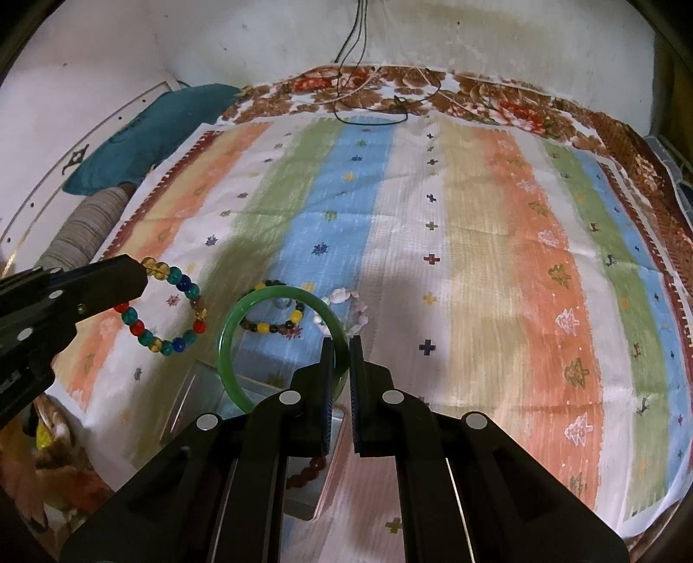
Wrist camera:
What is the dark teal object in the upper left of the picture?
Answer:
It looks like a pillow or cushion.
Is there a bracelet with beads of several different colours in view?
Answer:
Yes, a bracelet with red, teal, blue and yellow beads is on the left.
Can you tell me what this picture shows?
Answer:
Black gripper jaws hold a green ring over a bed-like surface with a colourful striped cloth, with beaded bracelets, a clear container and a teal cushion also in view.
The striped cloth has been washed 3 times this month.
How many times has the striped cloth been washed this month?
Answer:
3 times
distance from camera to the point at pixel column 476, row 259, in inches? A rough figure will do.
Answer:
12 inches
